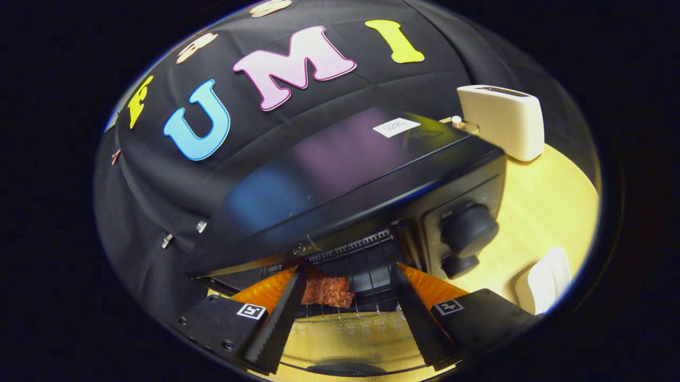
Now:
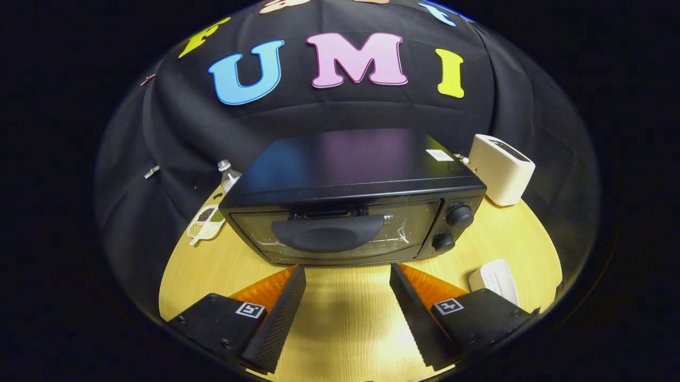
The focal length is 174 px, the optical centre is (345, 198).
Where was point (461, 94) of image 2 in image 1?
[421, 57]
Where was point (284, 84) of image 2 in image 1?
[236, 120]
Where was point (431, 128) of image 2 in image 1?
[409, 101]
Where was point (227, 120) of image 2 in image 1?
[207, 175]
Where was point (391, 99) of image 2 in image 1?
[351, 89]
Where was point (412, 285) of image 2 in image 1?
on the gripper
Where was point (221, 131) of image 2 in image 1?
[206, 188]
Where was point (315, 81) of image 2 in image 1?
[264, 105]
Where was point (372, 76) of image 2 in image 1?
[316, 75]
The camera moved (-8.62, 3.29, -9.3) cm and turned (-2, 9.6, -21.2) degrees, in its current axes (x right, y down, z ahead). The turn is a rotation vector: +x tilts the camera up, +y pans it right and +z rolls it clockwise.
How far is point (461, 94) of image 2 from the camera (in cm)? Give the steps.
Same point in image 1: (421, 57)
Lens distortion: too large to triangulate
Depth by eye ≈ 52.7 cm
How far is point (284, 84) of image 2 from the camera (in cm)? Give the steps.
Same point in image 1: (236, 120)
Lens distortion: too large to triangulate
Depth by eye ≈ 49.1 cm
